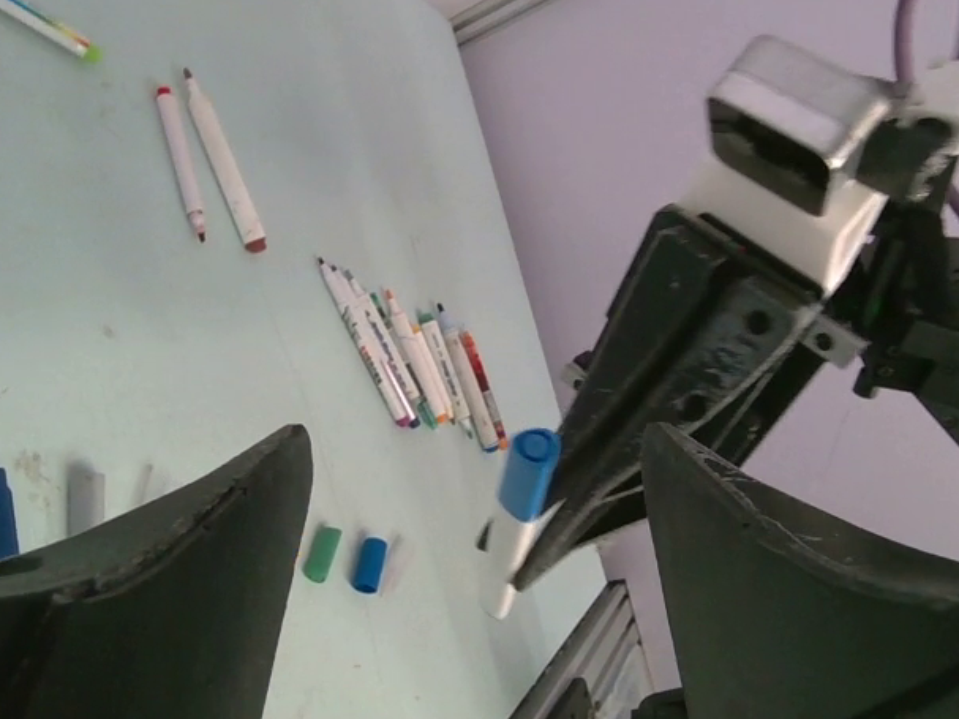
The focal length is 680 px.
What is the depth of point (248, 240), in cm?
40.1
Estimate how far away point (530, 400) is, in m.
0.736
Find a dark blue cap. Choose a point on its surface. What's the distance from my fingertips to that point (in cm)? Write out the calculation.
Where the fingertips would meet: at (475, 441), depth ≈ 14.9 cm
Dark blue cap: at (367, 575), depth ≈ 41.4 cm
Ahead = object depth - fingertip depth = 41.4 - 14.9 = 26.5 cm
Right of the fingertips ≈ -7.1 cm
Down from the fingertips ≈ 11.4 cm
Distance = √(ahead² + right² + down²) = √(26.5² + (-7.1)² + 11.4²) = 29.7 cm
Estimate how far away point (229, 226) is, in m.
0.397
